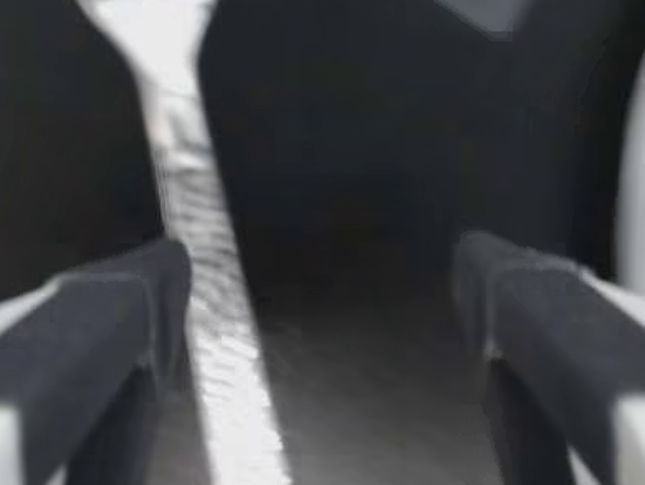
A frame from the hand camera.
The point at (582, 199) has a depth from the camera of 20 cm.
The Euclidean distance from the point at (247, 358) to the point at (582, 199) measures 7 cm.
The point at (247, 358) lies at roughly 20 cm from the camera.
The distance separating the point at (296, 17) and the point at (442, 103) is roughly 3 cm.
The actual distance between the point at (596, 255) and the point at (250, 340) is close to 7 cm.
